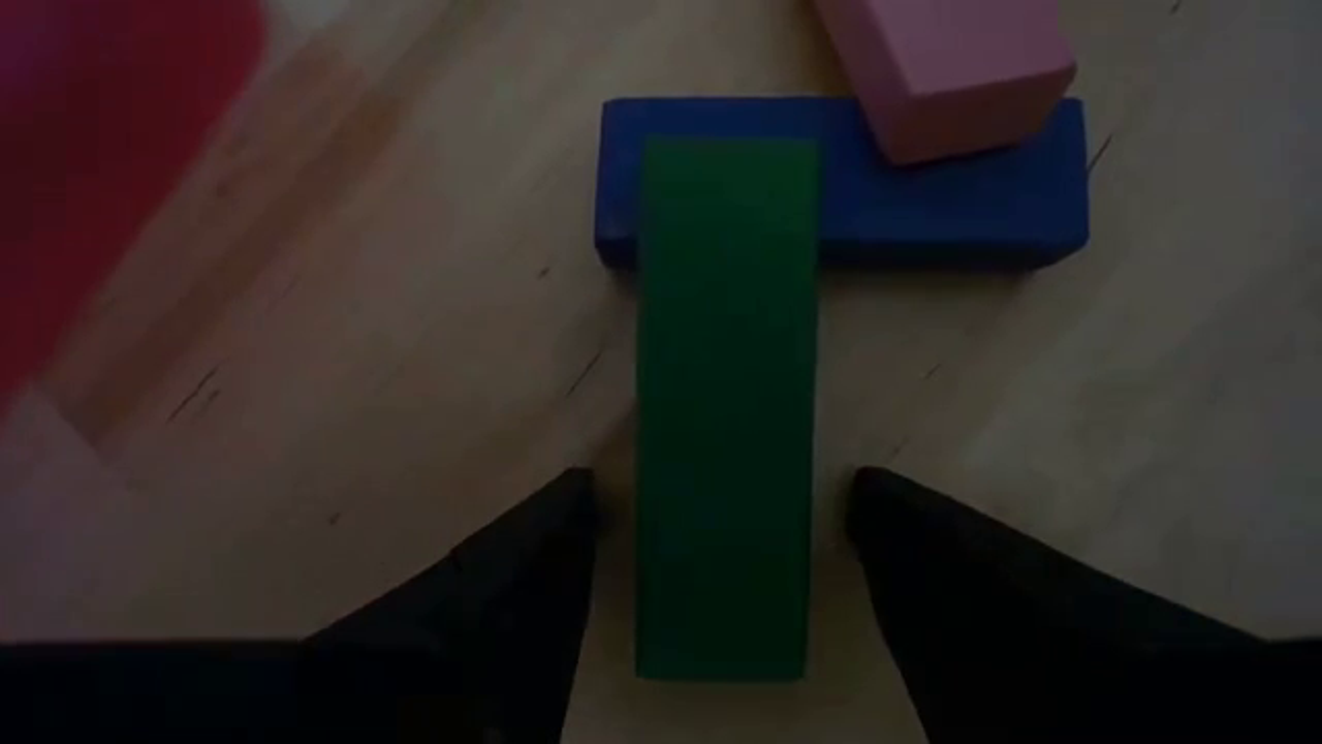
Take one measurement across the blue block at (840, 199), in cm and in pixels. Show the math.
Real span ≈ 2.6 cm
Edges: (840, 98), (840, 265)
Span in pixels = 265 - 98 = 167 px
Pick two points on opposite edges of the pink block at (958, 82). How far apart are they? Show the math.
Real span ≈ 3.0 cm
Edges: (850, 82), (1071, 82)
Span in pixels = 1071 - 850 = 221 px
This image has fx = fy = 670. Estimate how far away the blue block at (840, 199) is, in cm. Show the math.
Distance = focal length * real span / span in pixels = 670 * 2.6 / 167 = 10.4 cm
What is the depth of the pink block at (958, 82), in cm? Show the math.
Distance = focal length * real span / span in pixels = 670 * 3.0 / 221 = 9.1 cm
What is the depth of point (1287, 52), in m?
0.118
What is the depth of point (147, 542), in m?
0.117
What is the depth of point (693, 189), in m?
0.091
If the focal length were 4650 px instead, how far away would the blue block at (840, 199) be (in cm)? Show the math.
Distance = focal length * real span / span in pixels = 4650 * 2.6 / 167 = 72.4 cm
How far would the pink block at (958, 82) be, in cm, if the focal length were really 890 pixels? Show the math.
Distance = focal length * real span / span in pixels = 890 * 3.0 / 221 = 12.1 cm
